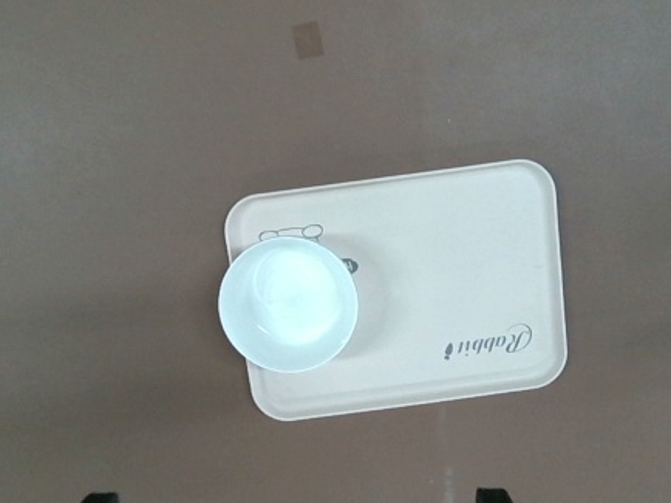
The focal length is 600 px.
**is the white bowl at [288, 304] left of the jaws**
Yep

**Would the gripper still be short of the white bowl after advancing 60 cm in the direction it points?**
Nope

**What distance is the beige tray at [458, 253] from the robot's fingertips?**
About 42.7 cm.

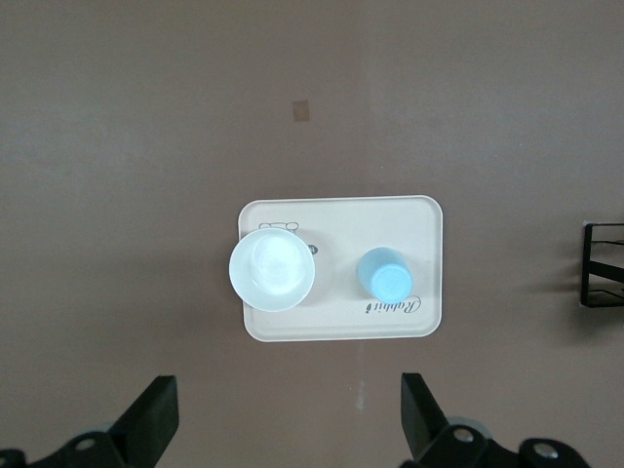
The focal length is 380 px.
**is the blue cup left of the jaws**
Nope

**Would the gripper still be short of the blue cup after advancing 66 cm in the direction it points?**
Nope

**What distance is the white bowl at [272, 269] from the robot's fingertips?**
About 40.6 cm.

